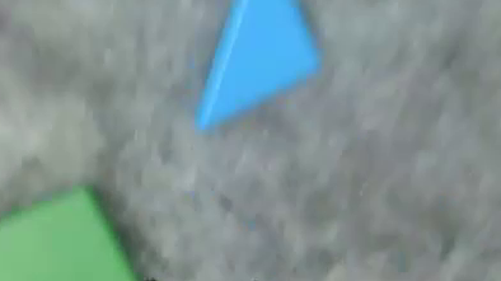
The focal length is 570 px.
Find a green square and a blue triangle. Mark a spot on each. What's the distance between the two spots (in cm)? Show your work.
Green square: at (52, 261), depth ≈ 14.8 cm
Blue triangle: at (261, 38), depth ≈ 13.2 cm
Gap across the image ≈ 7.4 cm
Depth gap = 14.8 - 13.2 = 1.6 cm
Straight-line distance = sqrt(gap across the image^2 + depth gap^2) = sqrt(7.4^2 + 1.6^2) = 7.6 cm
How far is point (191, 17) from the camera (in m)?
0.137
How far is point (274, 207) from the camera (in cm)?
15.5
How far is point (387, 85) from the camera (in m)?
0.144
